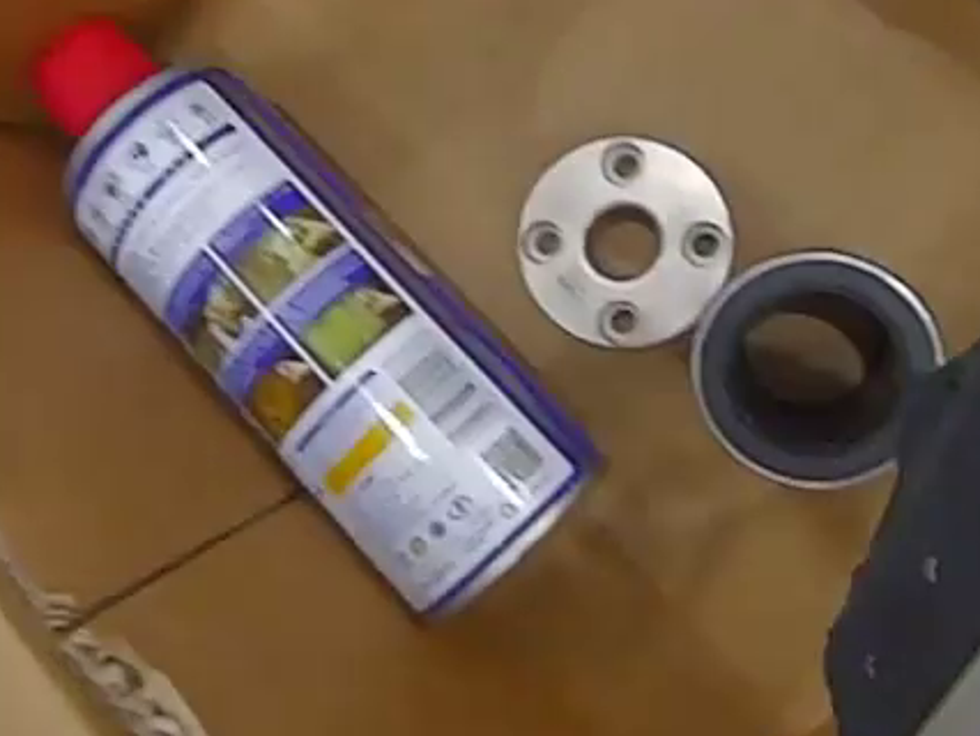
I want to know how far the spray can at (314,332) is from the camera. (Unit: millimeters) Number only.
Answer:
282
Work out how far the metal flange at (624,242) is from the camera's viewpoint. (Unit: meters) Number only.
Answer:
0.303
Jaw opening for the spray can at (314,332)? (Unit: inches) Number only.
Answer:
2.4
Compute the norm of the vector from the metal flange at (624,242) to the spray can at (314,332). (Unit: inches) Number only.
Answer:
3.5
